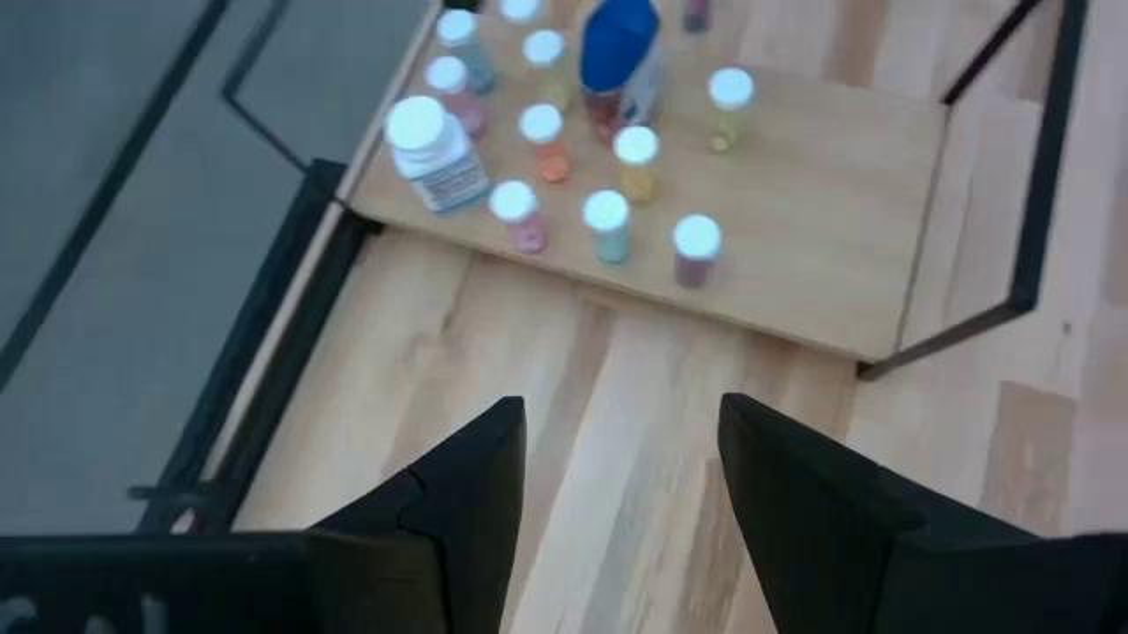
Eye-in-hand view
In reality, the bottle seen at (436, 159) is 0.050 metres wide.
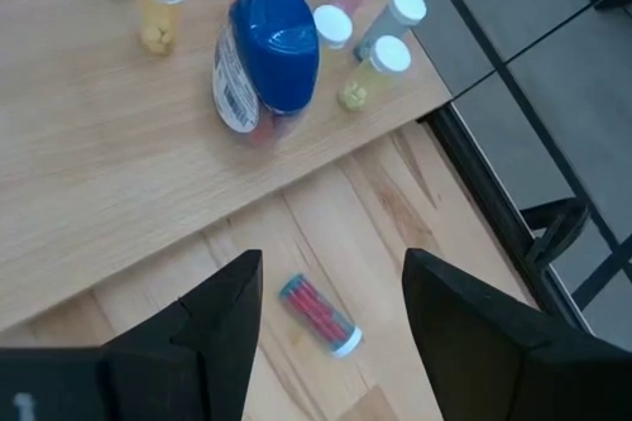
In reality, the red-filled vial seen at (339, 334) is 0.024 metres wide.
